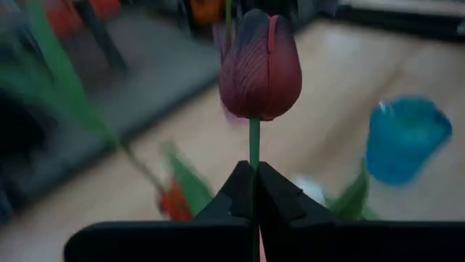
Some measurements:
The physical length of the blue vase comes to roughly 98 millimetres.
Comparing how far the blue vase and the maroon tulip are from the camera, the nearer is the maroon tulip.
